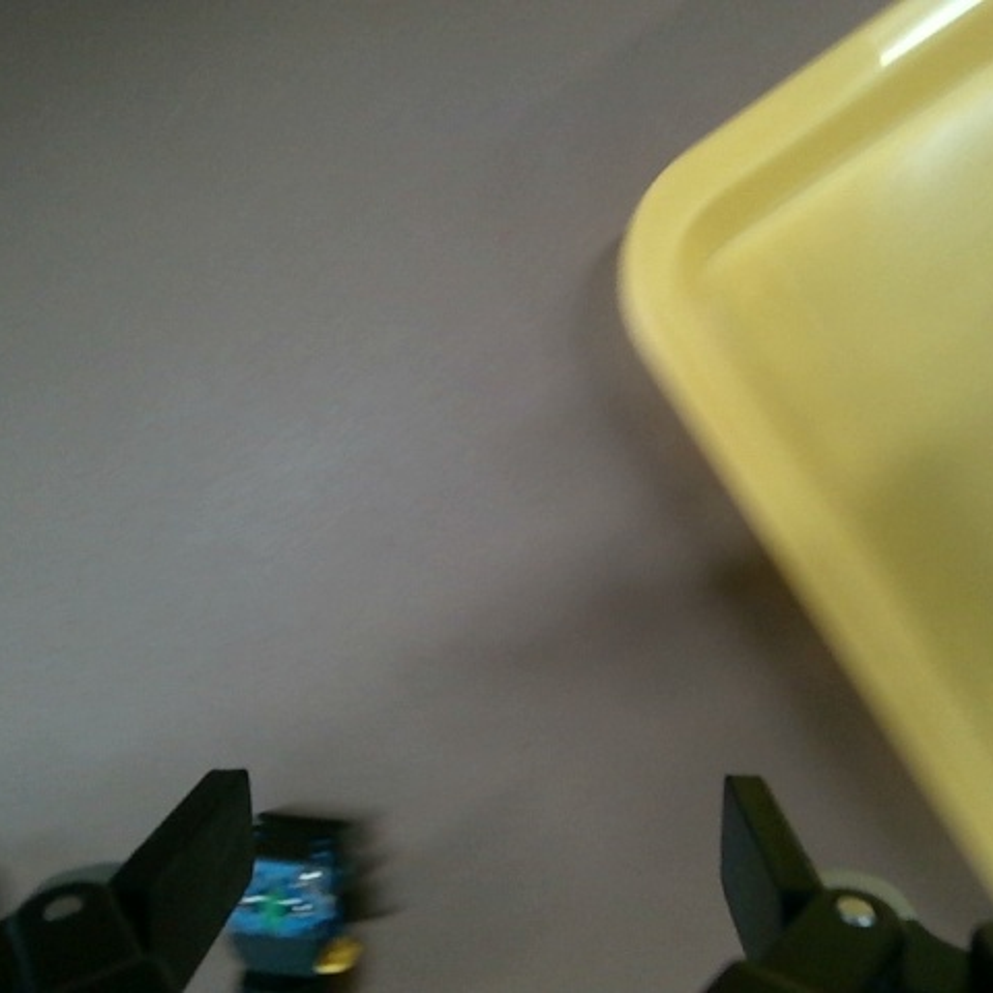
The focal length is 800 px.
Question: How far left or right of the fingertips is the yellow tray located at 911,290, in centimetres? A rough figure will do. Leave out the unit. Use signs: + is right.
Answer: 12

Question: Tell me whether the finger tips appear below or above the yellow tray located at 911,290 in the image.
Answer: below

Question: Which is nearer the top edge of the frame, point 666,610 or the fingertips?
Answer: point 666,610

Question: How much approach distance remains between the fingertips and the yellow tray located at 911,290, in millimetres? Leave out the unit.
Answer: 88

